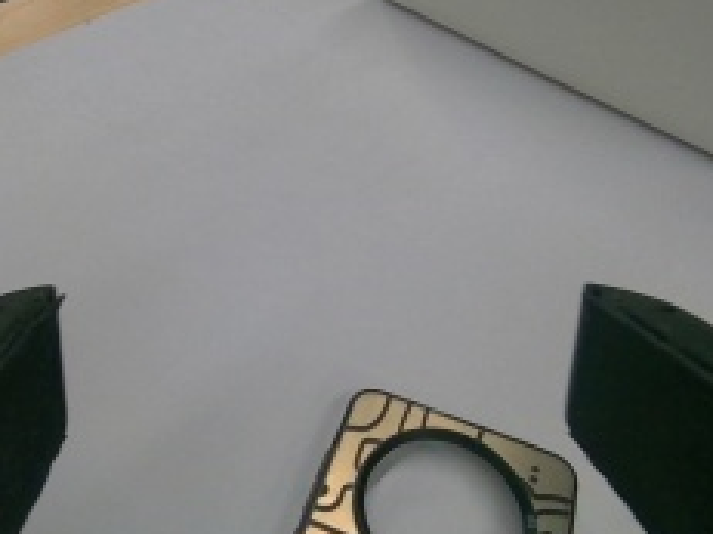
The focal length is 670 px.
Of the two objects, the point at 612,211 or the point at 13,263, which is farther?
the point at 612,211

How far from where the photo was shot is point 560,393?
26.3cm

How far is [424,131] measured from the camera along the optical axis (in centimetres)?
36.2

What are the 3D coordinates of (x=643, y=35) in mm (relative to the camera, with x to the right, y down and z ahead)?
(137, -113, 355)

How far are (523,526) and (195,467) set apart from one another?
0.108 metres

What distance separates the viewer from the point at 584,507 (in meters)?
0.233

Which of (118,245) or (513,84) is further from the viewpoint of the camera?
(513,84)

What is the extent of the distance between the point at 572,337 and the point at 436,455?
0.266 feet

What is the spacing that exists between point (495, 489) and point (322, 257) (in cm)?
11.6

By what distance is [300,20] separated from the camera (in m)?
0.427

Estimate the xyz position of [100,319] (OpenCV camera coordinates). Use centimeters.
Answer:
(-10.2, 2.1, 25.4)

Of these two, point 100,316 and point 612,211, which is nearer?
point 100,316

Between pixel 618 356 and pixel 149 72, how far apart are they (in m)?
0.340

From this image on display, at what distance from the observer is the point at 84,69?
365 millimetres

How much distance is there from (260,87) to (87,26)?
127 millimetres

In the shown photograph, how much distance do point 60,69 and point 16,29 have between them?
8.4 cm

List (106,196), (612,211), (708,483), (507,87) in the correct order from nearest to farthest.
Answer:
(708,483) → (106,196) → (612,211) → (507,87)

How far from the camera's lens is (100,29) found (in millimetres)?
396

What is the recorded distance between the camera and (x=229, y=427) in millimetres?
232

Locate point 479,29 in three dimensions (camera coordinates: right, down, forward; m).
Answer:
(0.070, -0.139, 0.411)

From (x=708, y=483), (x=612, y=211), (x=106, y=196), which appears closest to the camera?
(x=708, y=483)

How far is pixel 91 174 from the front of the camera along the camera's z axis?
308mm

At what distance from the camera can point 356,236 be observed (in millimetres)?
304
